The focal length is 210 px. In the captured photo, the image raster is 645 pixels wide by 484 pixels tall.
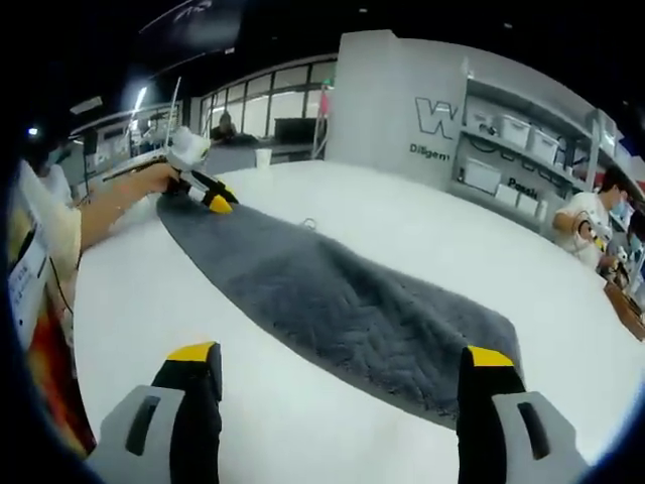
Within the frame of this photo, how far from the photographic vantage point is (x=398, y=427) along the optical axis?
0.360 feet

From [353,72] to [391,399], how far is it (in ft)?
10.482

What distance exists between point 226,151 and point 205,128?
170.49 inches

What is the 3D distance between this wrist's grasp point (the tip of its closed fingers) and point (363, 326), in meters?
0.067

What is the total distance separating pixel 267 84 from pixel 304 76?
3.415 ft

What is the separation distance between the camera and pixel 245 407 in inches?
4.38

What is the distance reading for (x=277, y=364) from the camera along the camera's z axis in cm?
14.9

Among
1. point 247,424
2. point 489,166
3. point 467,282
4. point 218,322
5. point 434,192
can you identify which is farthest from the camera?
point 489,166

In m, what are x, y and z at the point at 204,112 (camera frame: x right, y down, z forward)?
(-4.067, -4.361, 4.715)

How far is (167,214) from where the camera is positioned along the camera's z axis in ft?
1.167

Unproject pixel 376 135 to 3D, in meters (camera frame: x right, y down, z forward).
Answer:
(0.546, -1.487, 2.423)

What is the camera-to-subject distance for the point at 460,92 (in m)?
1.652

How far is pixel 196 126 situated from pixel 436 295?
7.206 m

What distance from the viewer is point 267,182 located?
0.633m

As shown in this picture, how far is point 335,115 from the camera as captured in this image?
2.487 m

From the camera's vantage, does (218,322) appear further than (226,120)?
No

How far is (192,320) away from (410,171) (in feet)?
8.950

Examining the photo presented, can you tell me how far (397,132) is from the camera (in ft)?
7.530

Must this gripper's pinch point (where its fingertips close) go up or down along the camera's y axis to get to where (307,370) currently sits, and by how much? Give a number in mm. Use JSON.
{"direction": "down", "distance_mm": 38}

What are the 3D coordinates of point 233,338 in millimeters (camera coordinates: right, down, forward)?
(-88, 76, 162)

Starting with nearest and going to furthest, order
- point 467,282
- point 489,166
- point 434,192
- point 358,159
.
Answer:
point 467,282 → point 434,192 → point 489,166 → point 358,159

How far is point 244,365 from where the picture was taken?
0.464ft

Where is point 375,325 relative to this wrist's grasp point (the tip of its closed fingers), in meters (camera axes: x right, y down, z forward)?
(0.028, 0.015, 0.065)

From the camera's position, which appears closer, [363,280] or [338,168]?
[363,280]

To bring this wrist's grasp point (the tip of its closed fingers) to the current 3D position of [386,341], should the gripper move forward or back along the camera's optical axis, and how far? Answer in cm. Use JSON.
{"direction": "forward", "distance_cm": 4.9}

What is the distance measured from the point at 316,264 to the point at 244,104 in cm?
553.6

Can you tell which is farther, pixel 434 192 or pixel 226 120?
pixel 226 120
